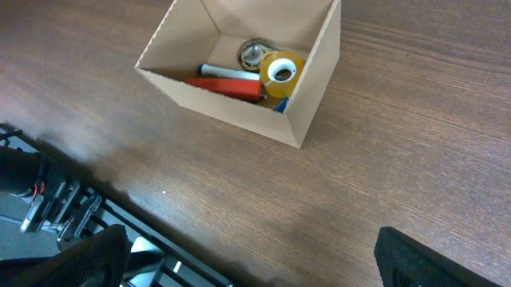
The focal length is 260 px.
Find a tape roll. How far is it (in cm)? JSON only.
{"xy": [281, 63], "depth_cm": 32.0}
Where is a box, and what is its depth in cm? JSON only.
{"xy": [206, 26], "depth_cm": 36.7}
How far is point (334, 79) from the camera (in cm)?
32.8
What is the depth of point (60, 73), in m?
0.497
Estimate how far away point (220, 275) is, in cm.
27.5
